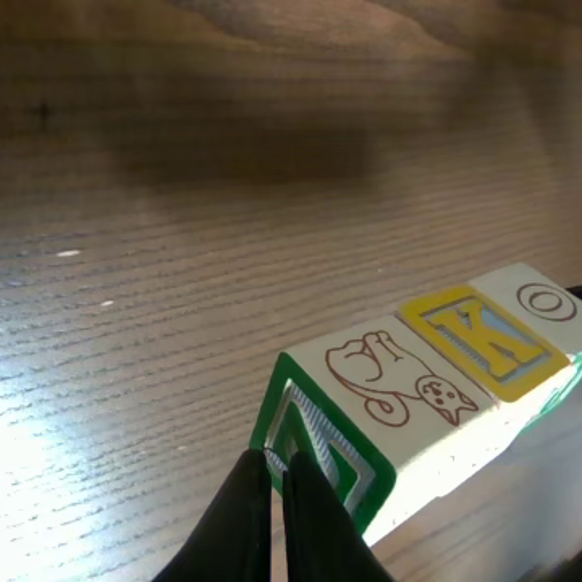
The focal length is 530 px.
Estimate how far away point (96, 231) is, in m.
0.140
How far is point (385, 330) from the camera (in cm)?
10.5
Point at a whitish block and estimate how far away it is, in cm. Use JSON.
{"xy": [374, 404], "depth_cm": 8.8}
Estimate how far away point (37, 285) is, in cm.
13.5
